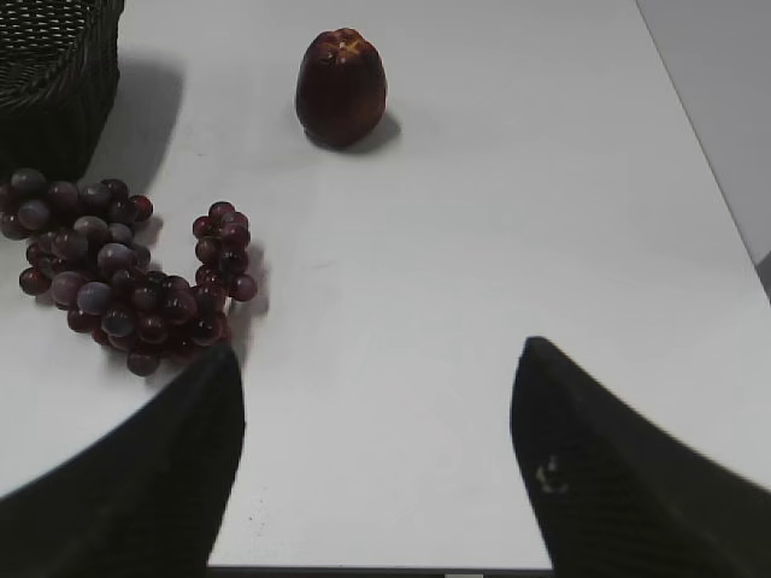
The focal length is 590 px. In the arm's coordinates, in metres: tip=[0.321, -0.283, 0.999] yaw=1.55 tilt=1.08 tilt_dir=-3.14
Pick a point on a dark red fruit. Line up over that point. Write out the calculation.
Dark red fruit: at (343, 87)
Going straight down, the gripper lands at: (400, 573)
Offset right in the picture ≈ -0.027 m
Offset up in the picture ≈ 0.289 m
Picture right, in the arm's axes = (cos(yaw), sin(yaw)) = (cos(1.55), sin(1.55)) = (0.021, 1.000)
Picture up, in the arm's axes = (-sin(yaw), cos(yaw)) = (-1.000, 0.021)
Move = offset right · picture right + offset up · picture up = -0.027 · (0.021, 1.000) + 0.289 · (-1.000, 0.021) = (-0.290, -0.021) m
New position = tip + move = (0.321, -0.283) + (-0.290, -0.021) = (0.031, -0.304) m
Length of the move = √((-0.290)² + (-0.021)²) = 0.291 m
Already lined up (within 0.02 m)? 0.291 ≥ 0.02, so no
